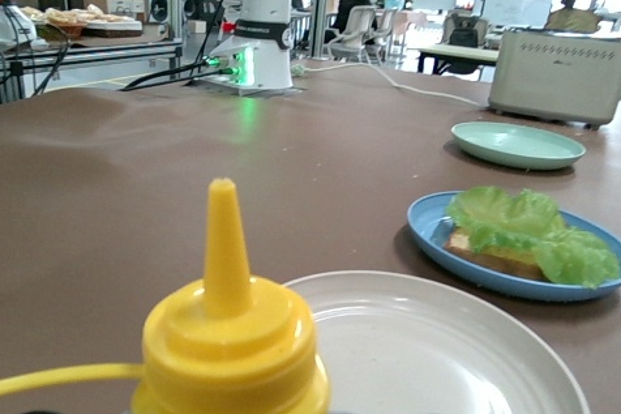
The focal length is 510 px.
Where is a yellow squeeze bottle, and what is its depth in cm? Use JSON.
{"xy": [231, 396], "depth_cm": 9.4}
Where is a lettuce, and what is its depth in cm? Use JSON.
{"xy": [523, 225], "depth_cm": 45.1}
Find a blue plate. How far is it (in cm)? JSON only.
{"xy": [428, 222], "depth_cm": 50.1}
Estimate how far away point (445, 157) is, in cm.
76.5
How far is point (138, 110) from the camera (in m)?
0.879
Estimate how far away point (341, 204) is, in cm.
56.2
